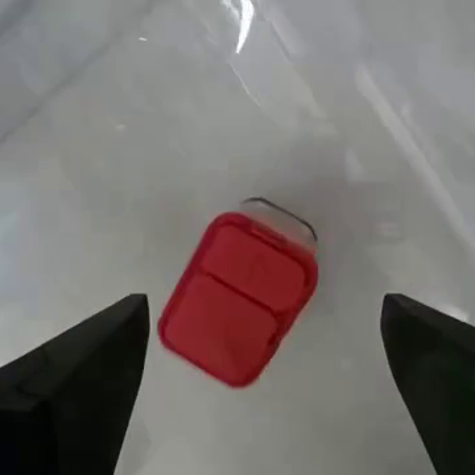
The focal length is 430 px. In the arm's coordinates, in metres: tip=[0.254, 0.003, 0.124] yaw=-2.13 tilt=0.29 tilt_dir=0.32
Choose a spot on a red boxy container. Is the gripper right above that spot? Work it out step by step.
Red boxy container: pixel (239, 297)
Where the gripper would land: (290, 269)
Offset right in the image ≈ -0.019 m
Offset up in the image ≈ -0.011 m
Image right, in the arm's axes = (cos(yaw), sin(yaw)) = (cos(-2.13), sin(-2.13)) = (-0.531, -0.848)
Image up, in the arm's axes = (-sin(yaw), cos(yaw)) = (0.848, -0.531)
Move = offset right × image right + offset up × image up = -0.019 × (-0.531, -0.848) + (-0.011) × (0.848, -0.531) = (0.001, 0.022) m
New position = tip + move = (0.254, 0.003) + (0.001, 0.022) = (0.255, 0.025) m
Distance to move = √(0.001² + 0.022²) = 0.022 m
Lined up (within 0.02 m)? 0.022 ≥ 0.02, so no
